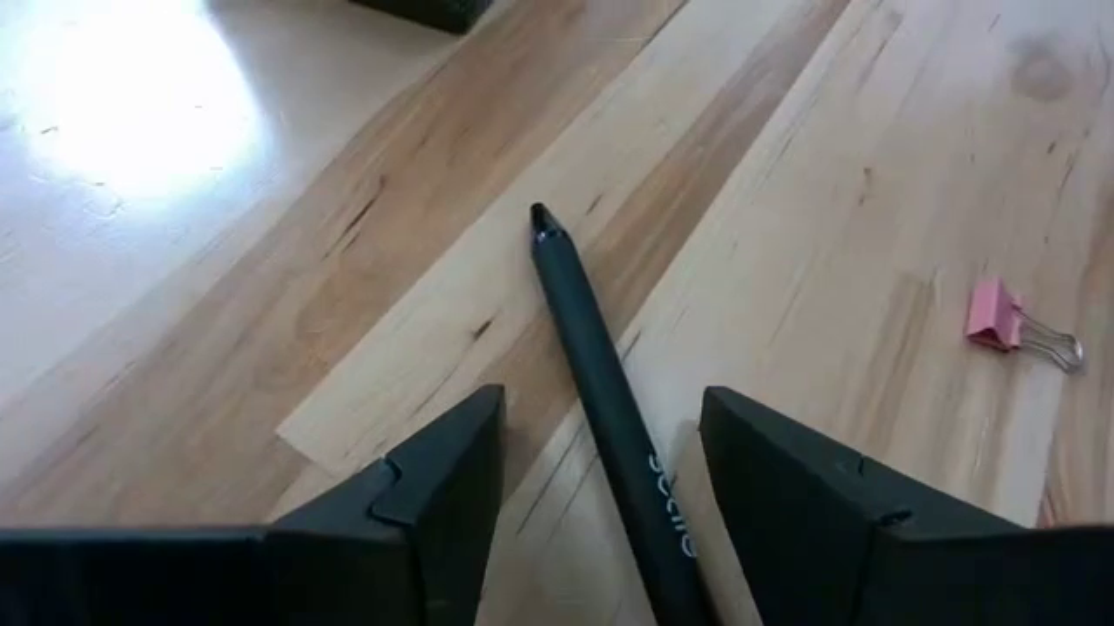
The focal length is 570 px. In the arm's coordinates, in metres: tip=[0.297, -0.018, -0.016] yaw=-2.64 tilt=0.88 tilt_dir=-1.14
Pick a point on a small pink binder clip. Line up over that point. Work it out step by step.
Small pink binder clip: at (996, 317)
Where the gripper would land: (612, 415)
Error right in the image ≈ 0.093 m
Error up in the image ≈ 0.028 m
Image right, in the arm's axes = (cos(yaw), sin(yaw)) = (cos(-2.64), sin(-2.64)) = (-0.877, -0.481)
Image up, in the arm's axes = (-sin(yaw), cos(yaw)) = (0.481, -0.877)
Move = error right × image right + error up × image up = 0.093 × (-0.877, -0.481) + 0.028 × (0.481, -0.877) = (-0.068, -0.069) m
Target = tip + move = (0.297, -0.018) + (-0.068, -0.069) = (0.229, -0.087) m
Distance to move = √((-0.068)² + (-0.069)²) = 0.097 m
Lined up before the move (within 0.02 m)? 0.097 ≥ 0.02, so no
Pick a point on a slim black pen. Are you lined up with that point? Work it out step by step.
Slim black pen: at (601, 372)
Where the gripper would land: (612, 415)
Error right in the image ≈ -0.002 m
Error up in the image ≈ 0.008 m
Image right, in the arm's axes = (cos(yaw), sin(yaw)) = (cos(-2.64), sin(-2.64)) = (-0.877, -0.481)
Image up, in the arm's axes = (-sin(yaw), cos(yaw)) = (0.481, -0.877)
Move = error right × image right + error up × image up = -0.002 × (-0.877, -0.481) + 0.008 × (0.481, -0.877) = (0.006, -0.006) m
Target = tip + move = (0.297, -0.018) + (0.006, -0.006) = (0.303, -0.024) m
Distance to move = √(0.006² + (-0.006)²) = 0.008 m
Lined up (within 0.02 m)? 0.008 < 0.02, so yes
